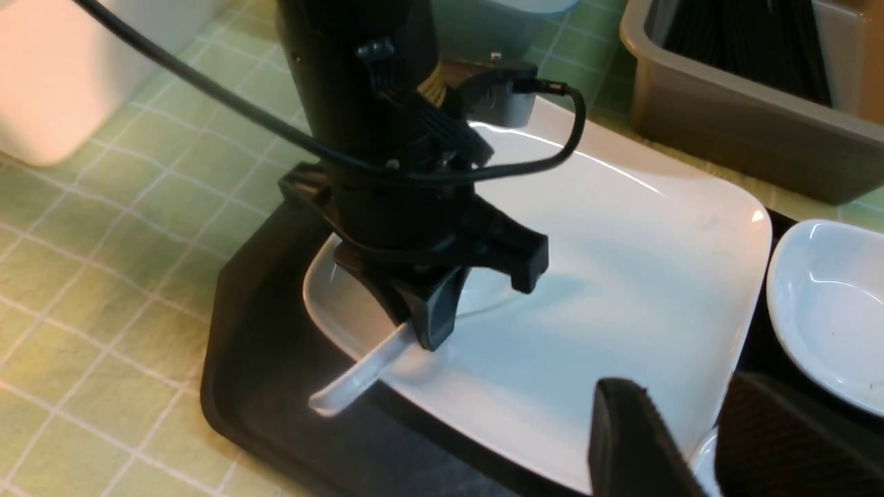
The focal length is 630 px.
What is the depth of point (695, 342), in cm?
38.4
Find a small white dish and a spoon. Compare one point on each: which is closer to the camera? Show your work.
Small white dish: at (822, 297), depth ~ 40.6 cm
Spoon: at (356, 383), depth ~ 32.8 cm
Compare the depths: 32.8 < 40.6
Closer: spoon
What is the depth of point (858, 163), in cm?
39.7
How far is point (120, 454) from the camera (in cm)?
33.2
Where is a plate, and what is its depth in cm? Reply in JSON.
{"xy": [621, 289], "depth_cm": 40.0}
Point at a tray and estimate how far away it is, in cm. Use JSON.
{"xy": [262, 359], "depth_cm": 36.0}
